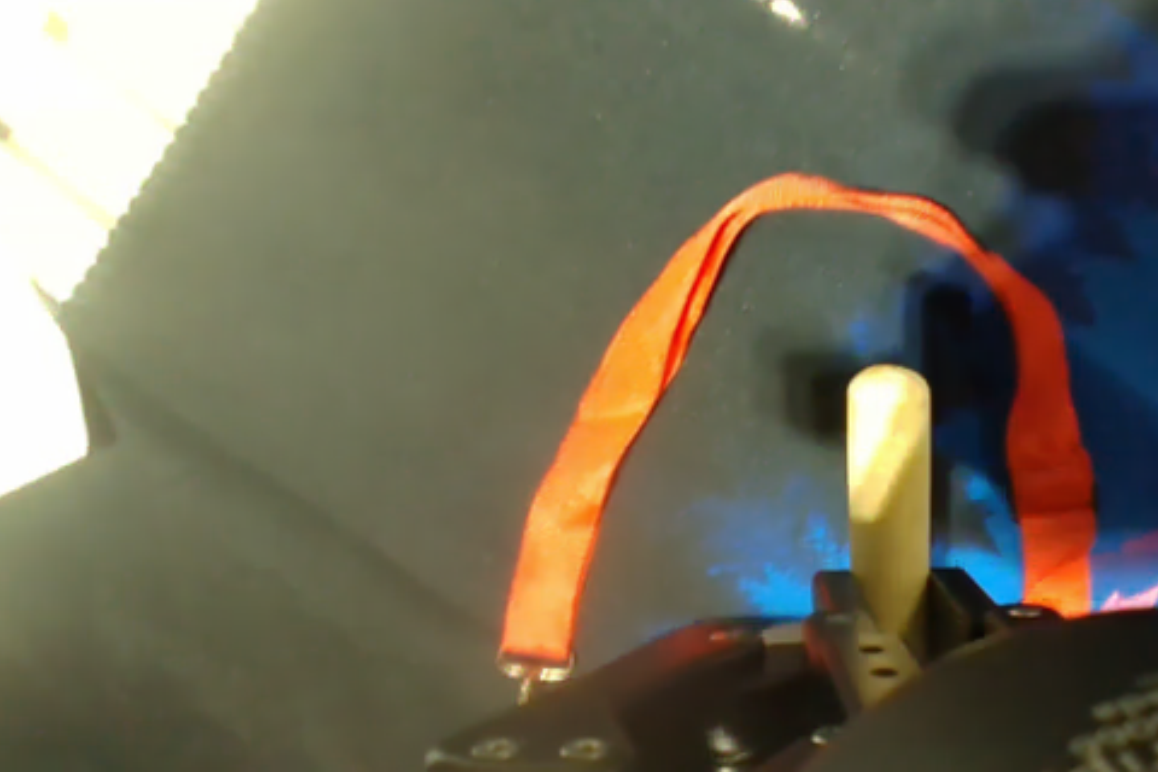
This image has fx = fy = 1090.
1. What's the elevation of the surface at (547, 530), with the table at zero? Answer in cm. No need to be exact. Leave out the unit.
0
